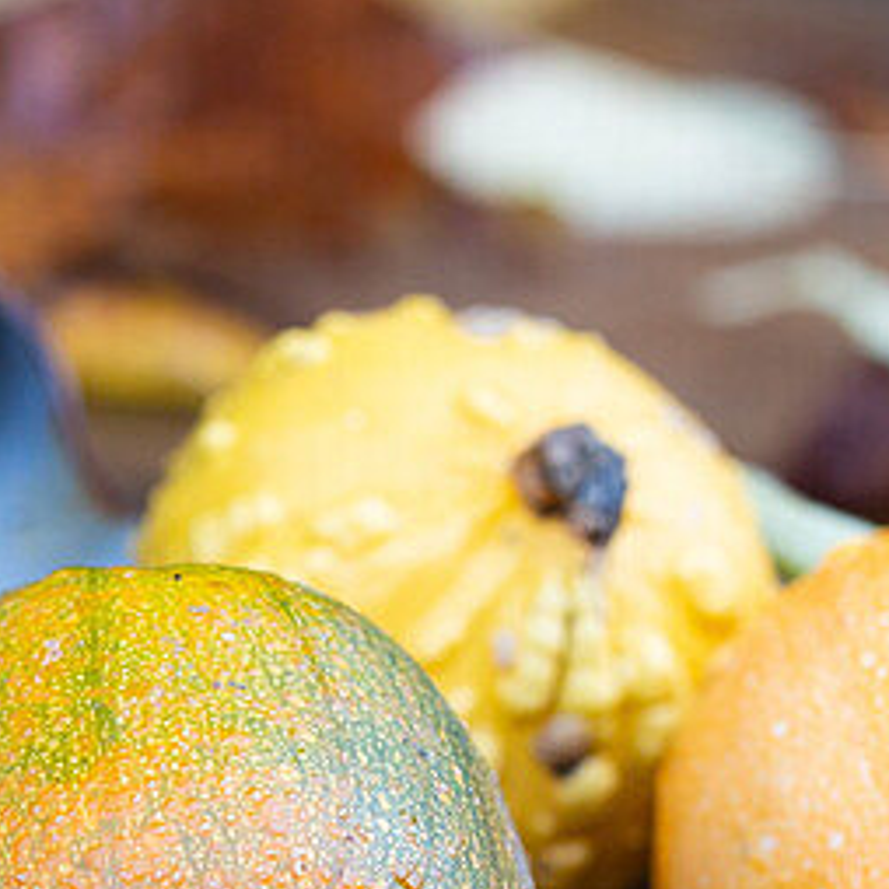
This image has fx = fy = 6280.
Input: Estimate, in the real 3D scene, the distance from the orange autumn leaf at (29, 113) to the yellow warty gourd at (488, 547).
Output: 403 millimetres
Input: the depth at the yellow warty gourd at (488, 547)?
Output: 692 millimetres
